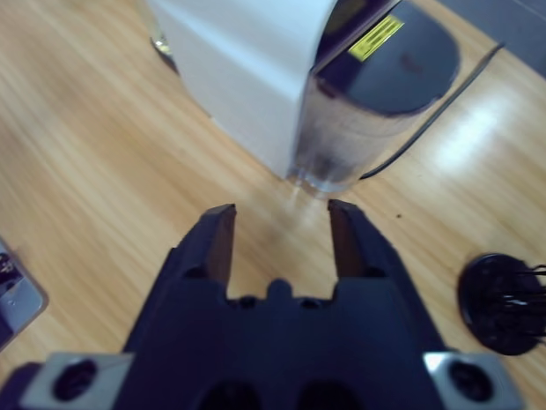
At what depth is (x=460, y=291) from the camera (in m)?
0.28

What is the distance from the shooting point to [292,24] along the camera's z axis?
0.15 m

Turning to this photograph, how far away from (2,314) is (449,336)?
18.49 inches

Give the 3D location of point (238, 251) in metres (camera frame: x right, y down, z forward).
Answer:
(-0.039, 0.053, 0.293)

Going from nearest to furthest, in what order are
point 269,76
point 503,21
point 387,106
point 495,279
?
point 387,106, point 269,76, point 495,279, point 503,21

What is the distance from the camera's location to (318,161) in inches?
9.65

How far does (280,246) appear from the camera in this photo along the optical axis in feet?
0.98

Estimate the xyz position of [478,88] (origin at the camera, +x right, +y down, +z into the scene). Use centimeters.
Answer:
(30.2, -17.1, 38.2)

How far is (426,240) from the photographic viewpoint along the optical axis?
1.008 ft

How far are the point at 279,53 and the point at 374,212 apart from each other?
214 millimetres

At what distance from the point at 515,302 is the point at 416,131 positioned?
0.772 ft

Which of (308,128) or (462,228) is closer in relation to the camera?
(308,128)

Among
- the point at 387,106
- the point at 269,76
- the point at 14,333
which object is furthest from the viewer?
the point at 14,333

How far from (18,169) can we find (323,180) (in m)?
0.36

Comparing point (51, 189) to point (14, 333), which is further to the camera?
point (51, 189)

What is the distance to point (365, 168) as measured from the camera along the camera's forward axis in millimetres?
254

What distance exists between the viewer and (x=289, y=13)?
0.15 metres

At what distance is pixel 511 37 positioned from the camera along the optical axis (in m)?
1.49

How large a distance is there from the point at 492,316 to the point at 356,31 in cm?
31.7

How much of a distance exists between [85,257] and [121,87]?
22.1cm

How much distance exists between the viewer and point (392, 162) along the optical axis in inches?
13.30

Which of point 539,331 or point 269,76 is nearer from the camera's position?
point 269,76

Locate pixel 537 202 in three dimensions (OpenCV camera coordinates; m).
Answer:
(0.348, -0.004, 0.329)
